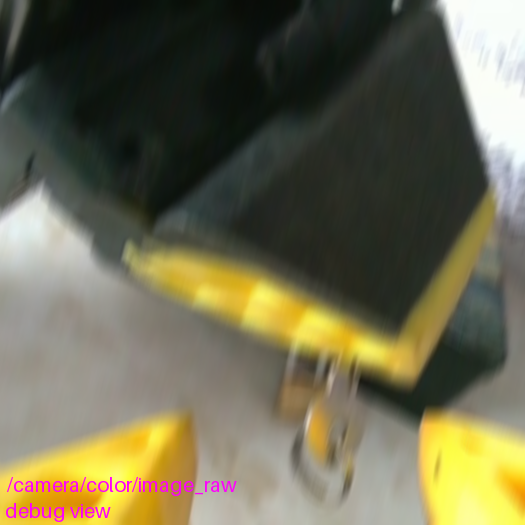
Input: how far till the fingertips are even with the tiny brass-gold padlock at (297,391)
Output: 17.7 cm
